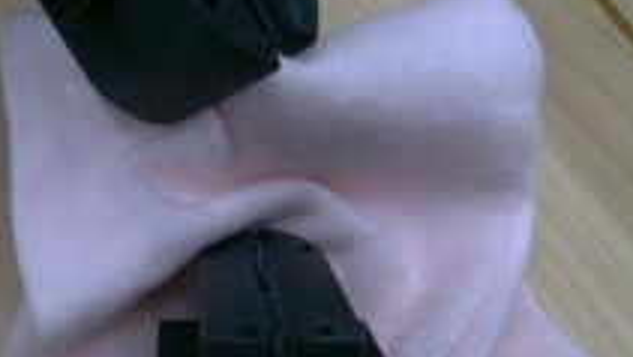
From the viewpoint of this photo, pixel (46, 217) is three inches away.
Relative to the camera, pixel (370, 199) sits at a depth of four inches.
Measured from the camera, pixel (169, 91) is three inches away.
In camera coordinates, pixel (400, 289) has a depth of four inches.
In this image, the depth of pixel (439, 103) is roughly three inches.
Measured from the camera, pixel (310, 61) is three inches away.
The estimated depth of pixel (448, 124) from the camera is four inches.
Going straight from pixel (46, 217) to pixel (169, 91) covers one inch.
